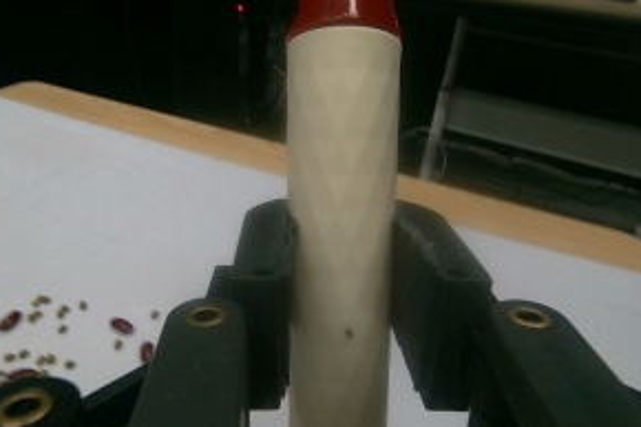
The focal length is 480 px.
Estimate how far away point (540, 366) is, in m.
0.062
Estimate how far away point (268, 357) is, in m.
0.077
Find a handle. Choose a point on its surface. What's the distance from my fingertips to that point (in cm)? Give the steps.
Where the fingertips would meet: at (337, 255), depth ≈ 11.2 cm
Handle: at (341, 237), depth ≈ 9.1 cm
Ahead = object depth − fingertip depth = 9.1 − 11.2 = -2.1 cm
Right of the fingertips ≈ -0.1 cm
Down from the fingertips ≈ -0.5 cm
Total distance = √(ahead² + right² + down²) = √((-2.1)² + (-0.1)² + (-0.5)²) = 2.2 cm
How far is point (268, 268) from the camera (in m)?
0.077
